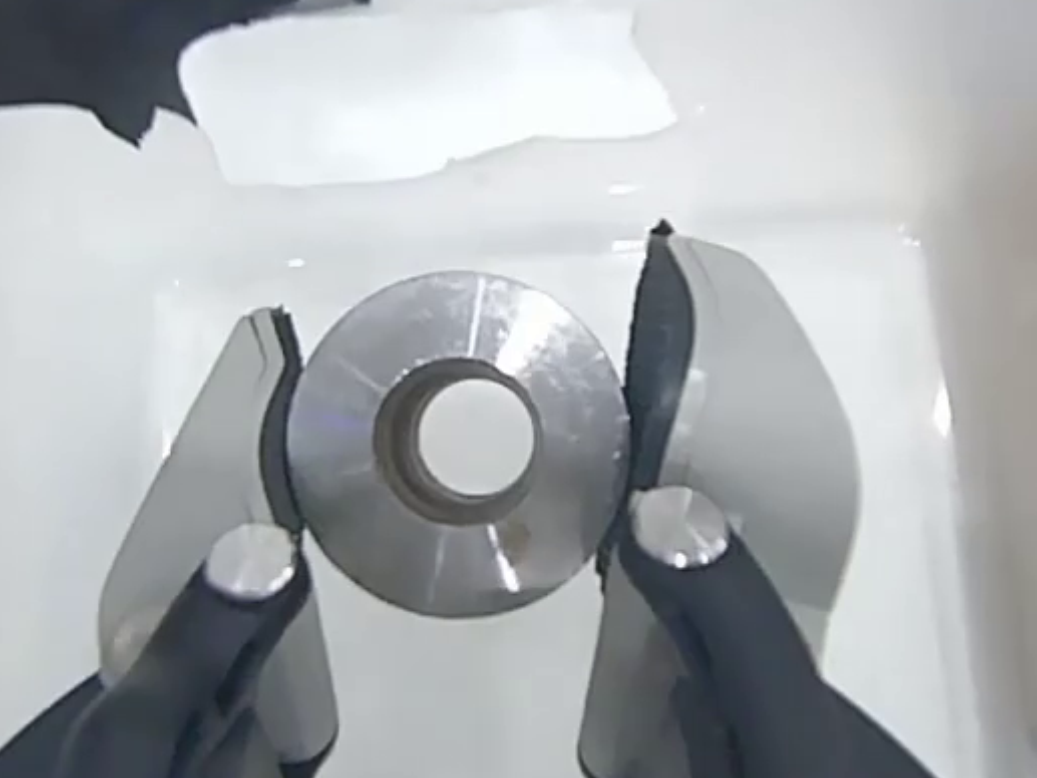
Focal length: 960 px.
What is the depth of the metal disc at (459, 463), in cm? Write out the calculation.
True span ≈ 3.9 cm
Endpoints: (459, 271), (459, 620)
Span in the image = 620 - 271 = 349 px
Distance from the camera = focal length * true span / span in the image = 960 * 3.9 / 349 = 10.7 cm
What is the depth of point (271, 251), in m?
0.209
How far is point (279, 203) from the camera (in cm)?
18.8
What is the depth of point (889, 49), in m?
0.138
